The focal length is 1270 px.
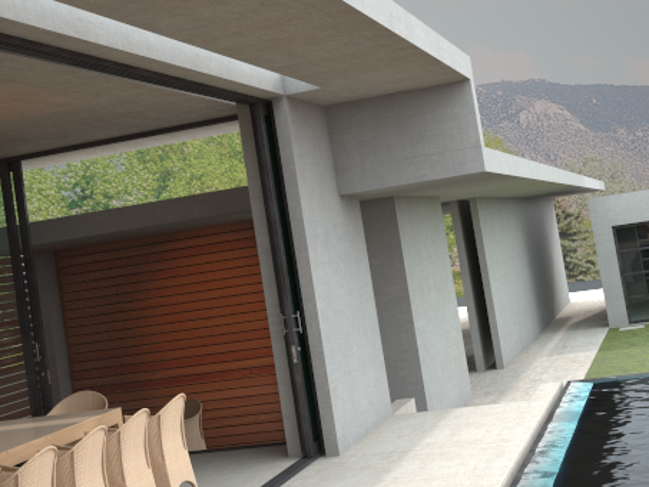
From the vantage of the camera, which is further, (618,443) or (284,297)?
(284,297)

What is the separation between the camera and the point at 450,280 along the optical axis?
18.5 metres

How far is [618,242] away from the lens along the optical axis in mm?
27706

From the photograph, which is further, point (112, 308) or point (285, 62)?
point (112, 308)

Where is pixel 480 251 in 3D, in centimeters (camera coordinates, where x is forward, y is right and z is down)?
(2232, 270, 12)

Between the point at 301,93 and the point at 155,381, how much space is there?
6.39 metres

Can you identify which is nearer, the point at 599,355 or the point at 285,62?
the point at 285,62

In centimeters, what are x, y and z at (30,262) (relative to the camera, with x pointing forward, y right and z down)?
(1311, -307, 20)

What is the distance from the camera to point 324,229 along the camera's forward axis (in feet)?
39.8

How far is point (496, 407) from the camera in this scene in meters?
13.1

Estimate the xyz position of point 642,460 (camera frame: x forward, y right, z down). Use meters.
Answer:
(9.44, 2.28, 1.55)

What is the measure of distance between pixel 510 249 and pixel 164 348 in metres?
10.9

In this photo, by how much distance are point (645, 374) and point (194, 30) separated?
8131 mm

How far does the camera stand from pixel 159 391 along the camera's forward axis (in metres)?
16.7

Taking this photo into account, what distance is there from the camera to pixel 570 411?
1219cm

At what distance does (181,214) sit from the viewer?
13.3 metres

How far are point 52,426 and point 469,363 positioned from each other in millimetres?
15136

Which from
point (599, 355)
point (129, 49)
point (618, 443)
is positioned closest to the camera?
point (129, 49)

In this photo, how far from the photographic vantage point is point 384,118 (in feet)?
41.7

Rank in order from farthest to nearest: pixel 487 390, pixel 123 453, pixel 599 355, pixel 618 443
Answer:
pixel 599 355, pixel 487 390, pixel 618 443, pixel 123 453

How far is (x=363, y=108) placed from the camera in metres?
12.8

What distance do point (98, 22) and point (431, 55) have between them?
3586 millimetres

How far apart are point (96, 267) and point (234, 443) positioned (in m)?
2.96
